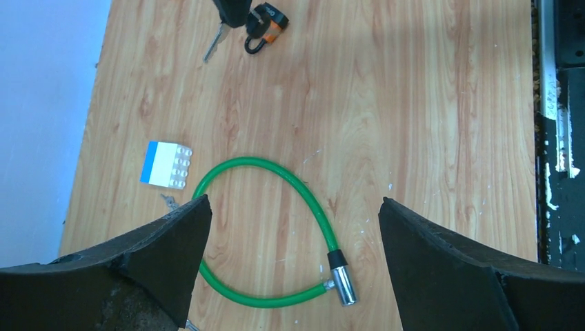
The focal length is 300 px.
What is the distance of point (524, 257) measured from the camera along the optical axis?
0.283m

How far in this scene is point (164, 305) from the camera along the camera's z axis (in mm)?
97

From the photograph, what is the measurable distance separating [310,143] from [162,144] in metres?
0.225

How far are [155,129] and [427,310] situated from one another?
0.503 metres

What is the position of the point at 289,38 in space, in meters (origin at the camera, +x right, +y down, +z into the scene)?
(-0.012, -0.187, 0.428)

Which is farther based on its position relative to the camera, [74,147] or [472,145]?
[74,147]

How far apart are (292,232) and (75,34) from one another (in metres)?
0.574

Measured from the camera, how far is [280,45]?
1.418 ft

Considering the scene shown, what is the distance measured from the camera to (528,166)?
11.57 inches

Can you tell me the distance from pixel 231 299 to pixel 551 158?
38.9 cm

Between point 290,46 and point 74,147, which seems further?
point 74,147

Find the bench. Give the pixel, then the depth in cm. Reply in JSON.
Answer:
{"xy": [428, 103], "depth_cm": 34.1}

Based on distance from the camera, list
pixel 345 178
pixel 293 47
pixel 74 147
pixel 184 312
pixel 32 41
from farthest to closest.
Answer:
1. pixel 74 147
2. pixel 32 41
3. pixel 293 47
4. pixel 345 178
5. pixel 184 312

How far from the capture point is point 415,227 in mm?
105

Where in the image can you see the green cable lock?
[248,161]

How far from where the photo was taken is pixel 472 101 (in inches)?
12.75

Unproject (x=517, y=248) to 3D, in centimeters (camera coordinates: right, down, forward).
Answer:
(21.3, 7.8, 28.6)

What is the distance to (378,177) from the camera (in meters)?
0.348

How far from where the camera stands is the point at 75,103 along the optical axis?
0.573m
